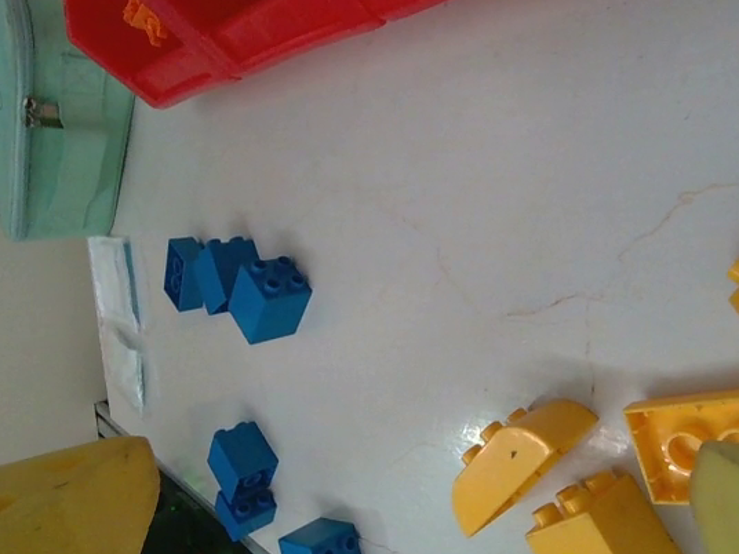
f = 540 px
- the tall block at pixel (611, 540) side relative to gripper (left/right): right
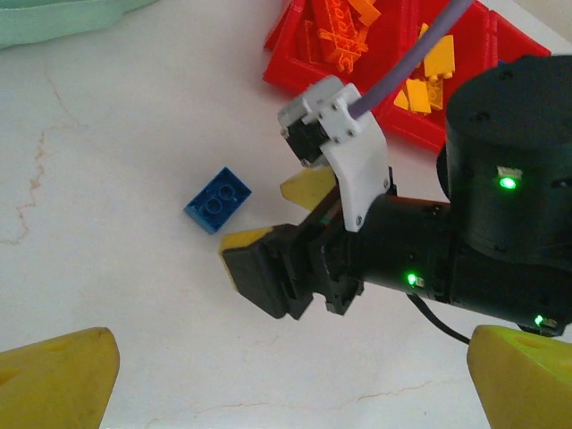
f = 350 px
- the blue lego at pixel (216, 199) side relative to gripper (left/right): left
